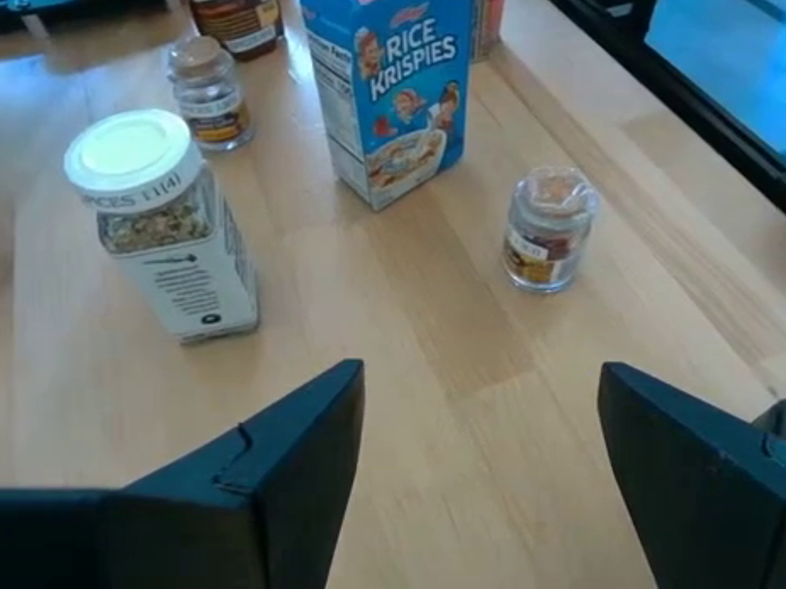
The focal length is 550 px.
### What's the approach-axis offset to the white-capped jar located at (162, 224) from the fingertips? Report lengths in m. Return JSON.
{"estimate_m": 0.104}

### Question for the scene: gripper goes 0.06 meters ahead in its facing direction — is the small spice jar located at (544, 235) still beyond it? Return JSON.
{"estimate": true}

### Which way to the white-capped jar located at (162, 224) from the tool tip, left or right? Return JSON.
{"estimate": "left"}

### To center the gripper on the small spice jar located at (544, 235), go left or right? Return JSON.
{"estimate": "right"}

